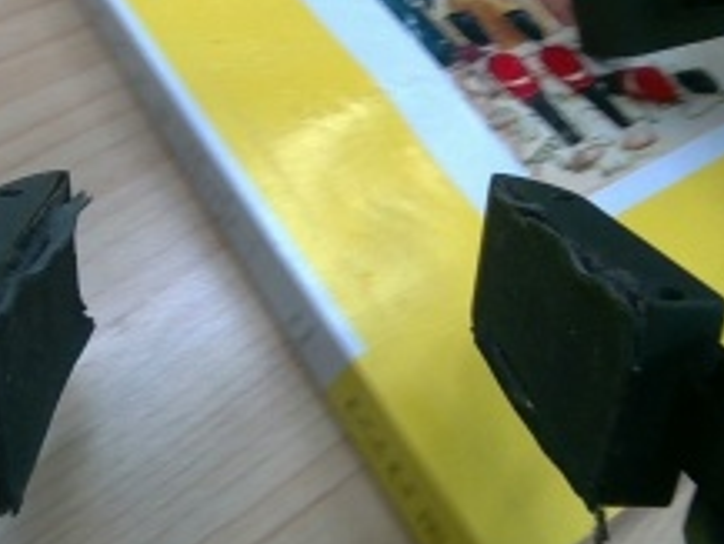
The z-distance from the camera to the spot at pixel (31, 422) is 72 millimeters.
The camera sees the spot at pixel (271, 128) at a depth of 138 millimeters.
From where the picture was taken, the spot at pixel (268, 532) is about 119 millimeters away.
Comparing the spot at pixel (705, 448) and the spot at pixel (462, 332), the smaller distance from the camera belongs to the spot at pixel (705, 448).
Relative to the camera, the spot at pixel (368, 368) sits at a depth of 121 millimeters.
distance from the spot at pixel (368, 368) to the spot at pixel (268, 532) is roughly 31 millimeters
The camera is separated from the spot at pixel (51, 428) by 114 millimeters.
